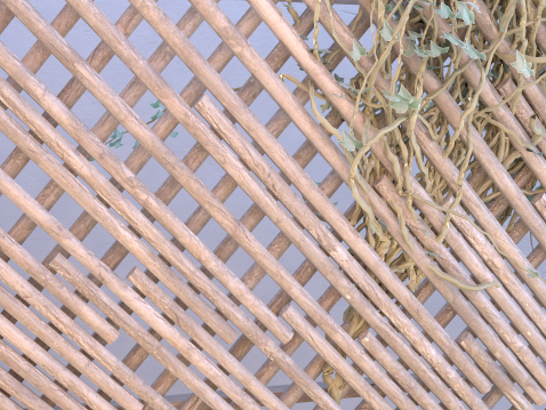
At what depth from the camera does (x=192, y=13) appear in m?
1.98

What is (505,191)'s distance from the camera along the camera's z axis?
2135 mm

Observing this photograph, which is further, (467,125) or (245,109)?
(467,125)

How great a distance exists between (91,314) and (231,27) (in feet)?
1.87

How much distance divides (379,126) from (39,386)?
86 cm

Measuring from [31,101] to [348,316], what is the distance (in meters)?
1.59

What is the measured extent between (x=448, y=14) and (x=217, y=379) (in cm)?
79

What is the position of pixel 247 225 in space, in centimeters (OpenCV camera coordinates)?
(-5, 4, 202)

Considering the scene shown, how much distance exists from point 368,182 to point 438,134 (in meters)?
0.20

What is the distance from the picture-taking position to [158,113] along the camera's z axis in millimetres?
2094

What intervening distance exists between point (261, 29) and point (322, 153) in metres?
1.49

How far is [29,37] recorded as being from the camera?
10.8 feet

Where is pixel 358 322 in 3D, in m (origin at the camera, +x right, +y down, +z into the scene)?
(0.18, 0.24, 2.08)

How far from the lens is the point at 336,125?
2.08 meters

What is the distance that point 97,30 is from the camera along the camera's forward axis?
1.87 metres

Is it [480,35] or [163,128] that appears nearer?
[163,128]

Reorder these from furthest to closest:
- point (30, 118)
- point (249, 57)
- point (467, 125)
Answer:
1. point (467, 125)
2. point (249, 57)
3. point (30, 118)

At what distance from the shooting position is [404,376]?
2.08m

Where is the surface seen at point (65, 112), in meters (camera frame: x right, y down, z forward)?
(-0.36, -0.14, 1.85)

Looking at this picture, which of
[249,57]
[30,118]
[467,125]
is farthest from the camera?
[467,125]

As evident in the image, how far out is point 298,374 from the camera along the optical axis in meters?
2.00

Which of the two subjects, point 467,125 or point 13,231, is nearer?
point 13,231

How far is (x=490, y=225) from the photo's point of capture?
6.97ft
